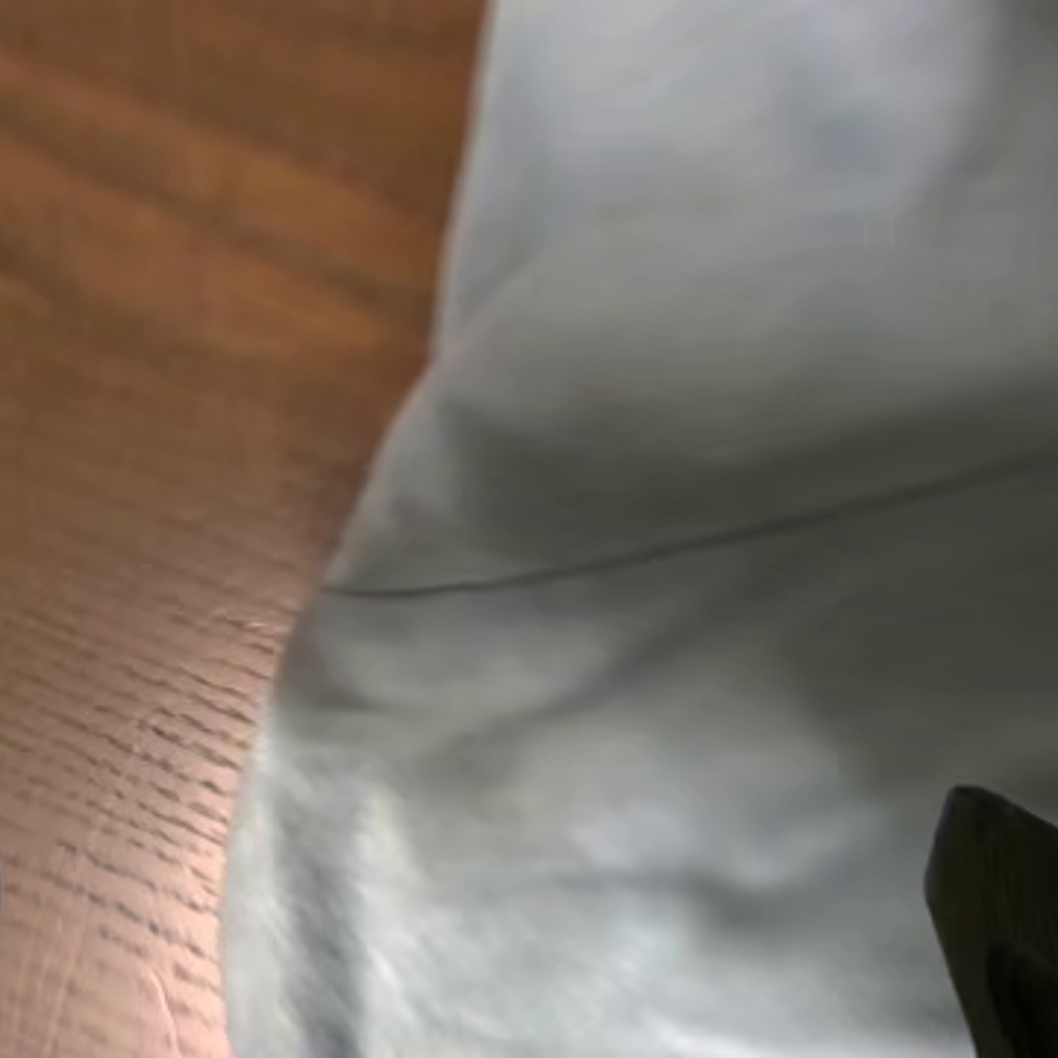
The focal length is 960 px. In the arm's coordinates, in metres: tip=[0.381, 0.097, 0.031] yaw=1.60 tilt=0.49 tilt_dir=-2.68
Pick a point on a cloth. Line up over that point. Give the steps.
Cloth: pixel (883, 501)
Where the gripper would land: (517, 776)
Error right in the image: about 0.048 m
Error up in the image: about 0.039 m
Image right, in the arm's axes = (cos(yaw), sin(yaw)) = (cos(1.60), sin(1.60)) = (-0.029, 1.000)
Image up, in the arm's axes = (-sin(yaw), cos(yaw)) = (-1.000, -0.029)
Move = error right * image right + error up * image up = 0.048 * (-0.029, 1.000) + 0.039 * (-1.000, -0.029) = (-0.040, 0.047) m
New position = tip + move = (0.381, 0.097) + (-0.040, 0.047) = (0.341, 0.144) m
Distance to move = sqrt((-0.040)^2 + 0.047^2) = 0.062 m
Lined up already (within 0.02 m)? 0.062 >= 0.02, so no
